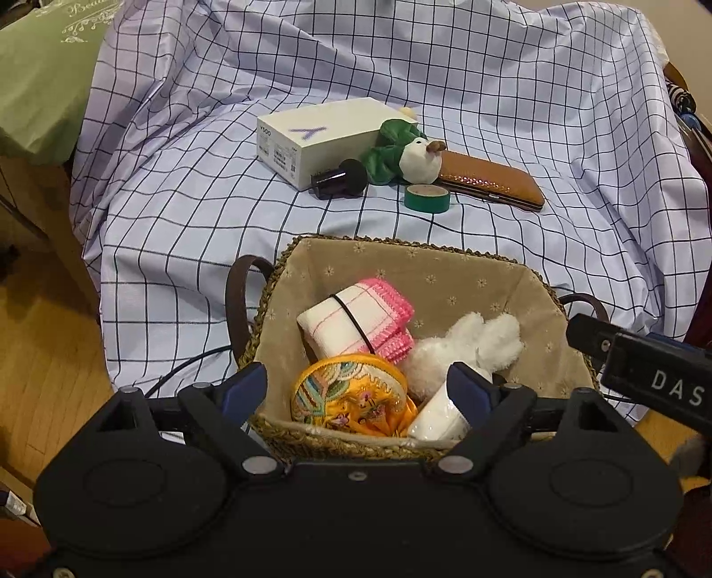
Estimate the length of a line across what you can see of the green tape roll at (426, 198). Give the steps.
True span ≈ 4.6 cm
Edges: (404, 197), (450, 200)
Apparent span = sqrt((450 - 404)^2 + (200 - 197)^2) = 46 px
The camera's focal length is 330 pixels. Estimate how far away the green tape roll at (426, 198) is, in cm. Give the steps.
Distance from the camera = focal length * true span / apparent span = 330 * 4.6 / 46 = 33.0 cm
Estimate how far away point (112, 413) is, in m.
0.070
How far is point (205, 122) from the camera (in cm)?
41.0
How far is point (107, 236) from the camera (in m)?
0.279
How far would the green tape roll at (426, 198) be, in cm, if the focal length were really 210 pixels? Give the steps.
Distance from the camera = focal length * true span / apparent span = 210 * 4.6 / 46 = 21.0 cm
